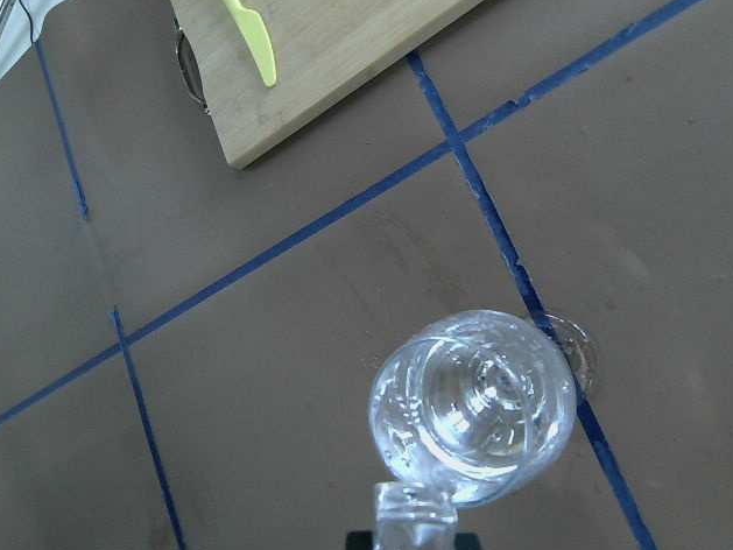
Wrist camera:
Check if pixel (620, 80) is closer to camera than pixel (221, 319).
yes
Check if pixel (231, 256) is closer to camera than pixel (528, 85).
no
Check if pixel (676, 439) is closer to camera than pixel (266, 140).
yes
